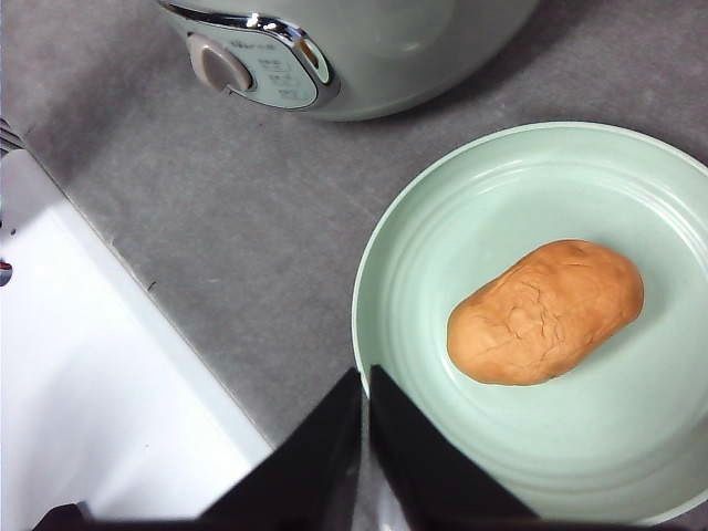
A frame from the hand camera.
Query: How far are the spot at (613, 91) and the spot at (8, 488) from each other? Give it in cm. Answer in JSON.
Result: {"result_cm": 48.2}
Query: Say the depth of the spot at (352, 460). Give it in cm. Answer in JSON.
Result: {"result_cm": 9.6}
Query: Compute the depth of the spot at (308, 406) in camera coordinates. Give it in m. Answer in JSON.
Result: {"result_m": 0.300}
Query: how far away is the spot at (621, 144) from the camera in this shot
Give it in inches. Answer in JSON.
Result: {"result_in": 10.1}
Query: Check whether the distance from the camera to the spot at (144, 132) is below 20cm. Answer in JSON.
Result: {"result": false}
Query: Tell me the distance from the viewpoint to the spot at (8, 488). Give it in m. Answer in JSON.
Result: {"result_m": 0.359}
